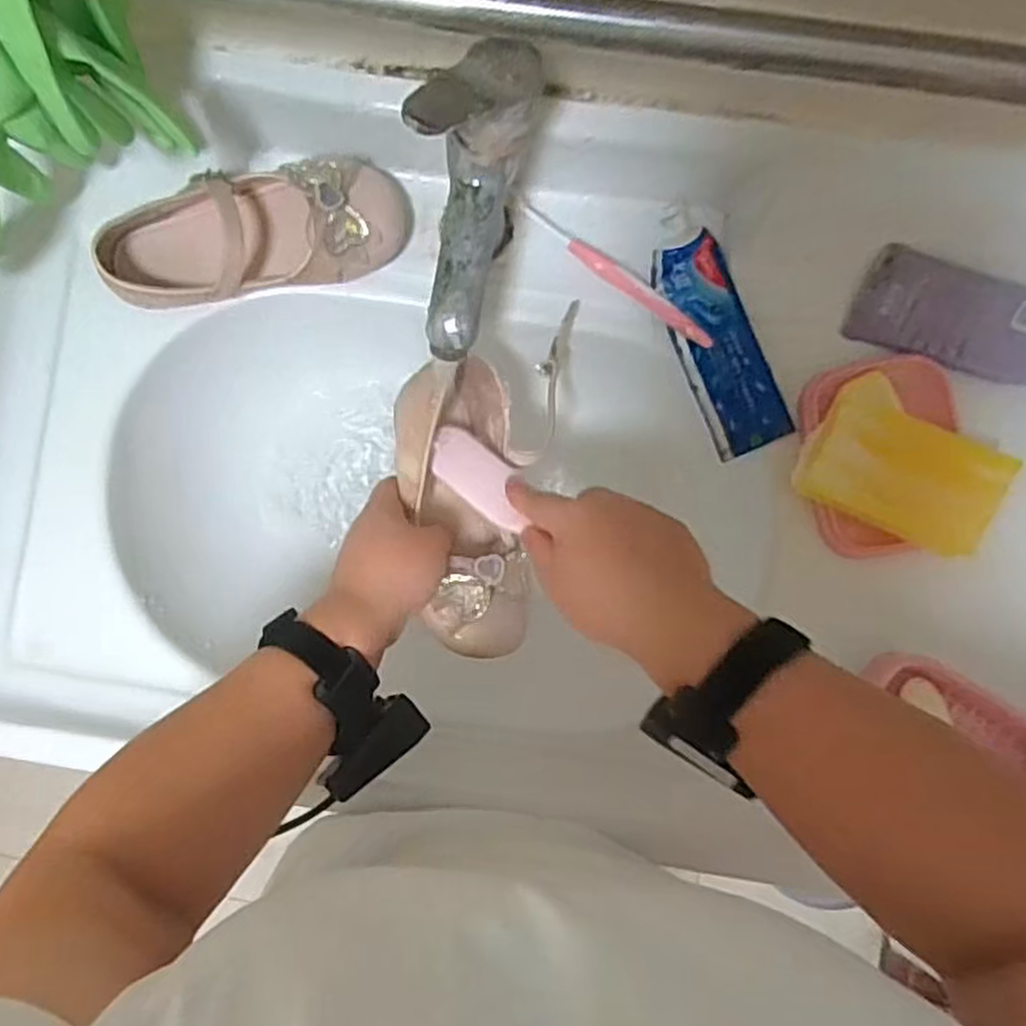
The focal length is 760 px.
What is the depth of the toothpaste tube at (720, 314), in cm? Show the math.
Opposite edges: (665, 217), (760, 449)
True size ≈ 17.2 cm
Size in the image = √((760 − 665)² + (449 − 217)²) = 251 px
Distance = focal length × true size / size in the image = 760 × 17.2 / 251 = 52.1 cm
